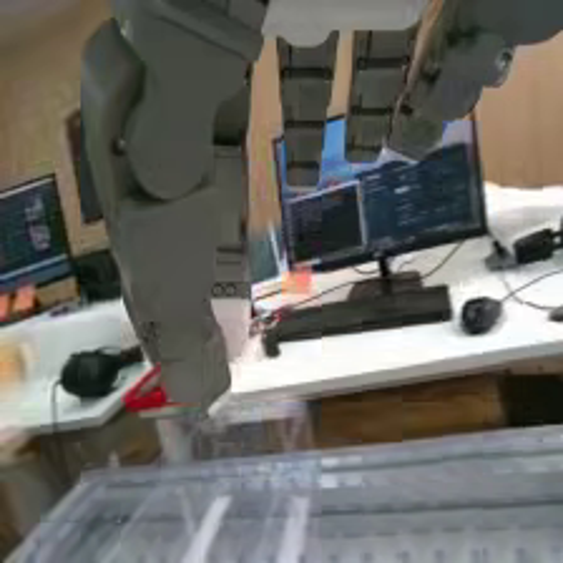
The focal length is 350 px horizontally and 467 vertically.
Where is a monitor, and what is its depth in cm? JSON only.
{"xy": [390, 207], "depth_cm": 93.3}
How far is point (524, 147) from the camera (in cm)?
210.0
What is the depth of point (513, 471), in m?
0.277
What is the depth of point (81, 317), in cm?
109.2
